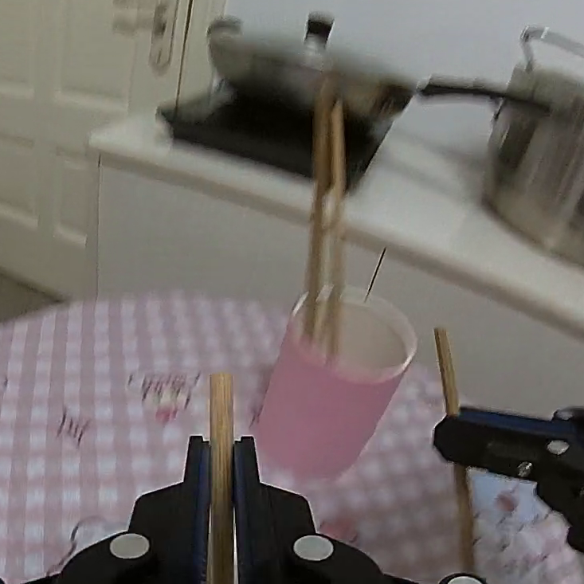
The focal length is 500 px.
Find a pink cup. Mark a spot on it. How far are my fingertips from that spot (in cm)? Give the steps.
Where the fingertips would meet: at (221, 458), depth ≈ 13.1 cm
Pink cup: at (322, 411), depth ≈ 29.0 cm
Ahead = object depth − fingertip depth = 29.0 − 13.1 = 15.9 cm
Right of the fingertips ≈ 6.0 cm
Down from the fingertips ≈ 1.4 cm
Distance = √(ahead² + right² + down²) = √(15.9² + 6.0² + 1.4²) = 17.1 cm
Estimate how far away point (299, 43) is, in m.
0.654
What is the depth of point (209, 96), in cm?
70.6
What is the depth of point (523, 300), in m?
0.479
